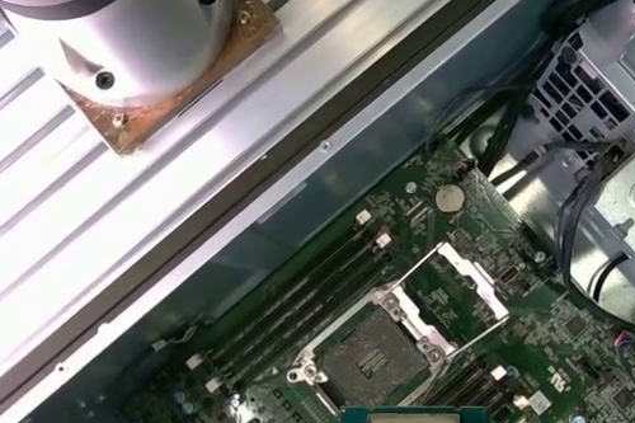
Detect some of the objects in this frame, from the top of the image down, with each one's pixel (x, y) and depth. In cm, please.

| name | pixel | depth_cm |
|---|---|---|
| black cable | [587, 146] | 33.4 |
| black cable | [565, 207] | 29.4 |
| black cable | [611, 264] | 35.2 |

